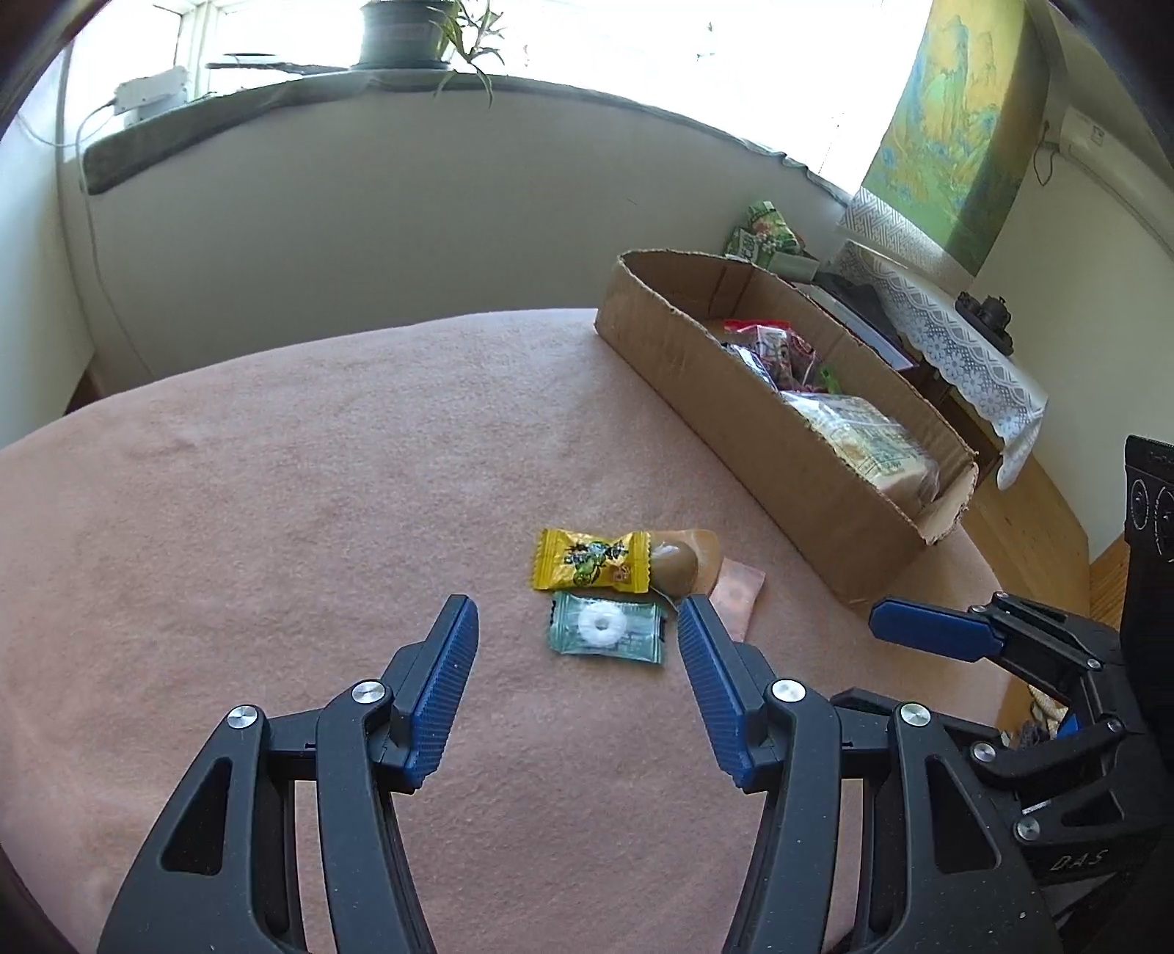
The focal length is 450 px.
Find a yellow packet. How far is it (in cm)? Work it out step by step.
Location: (569, 561)
Opposite edges: (535, 558), (648, 562)
Size in the image = sqrt((648 - 535)**2 + (562 - 558)**2) = 113 px
Physical size ~ 4.7 cm
Depth = focal length * physical size / size in the image = 450 * 4.7 / 113 = 18.7 cm
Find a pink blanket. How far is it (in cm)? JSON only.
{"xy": [218, 538], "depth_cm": 15.3}
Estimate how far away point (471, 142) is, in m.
0.476
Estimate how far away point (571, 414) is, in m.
0.249
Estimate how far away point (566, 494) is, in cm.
21.3
